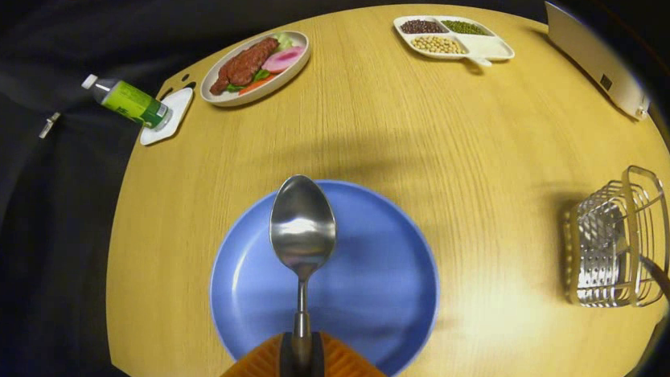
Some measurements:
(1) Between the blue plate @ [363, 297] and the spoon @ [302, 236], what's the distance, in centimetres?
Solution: 9 cm
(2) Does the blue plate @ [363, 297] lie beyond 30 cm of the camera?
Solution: No
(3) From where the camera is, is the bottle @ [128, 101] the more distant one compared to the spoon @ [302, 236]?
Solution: Yes
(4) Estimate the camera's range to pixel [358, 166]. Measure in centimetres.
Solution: 26 cm
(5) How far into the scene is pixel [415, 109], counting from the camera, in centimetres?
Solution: 27 cm
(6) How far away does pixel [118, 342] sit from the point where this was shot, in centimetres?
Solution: 26 cm
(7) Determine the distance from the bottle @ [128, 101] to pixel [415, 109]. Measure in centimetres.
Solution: 47 cm
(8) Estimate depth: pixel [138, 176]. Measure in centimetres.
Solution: 40 cm
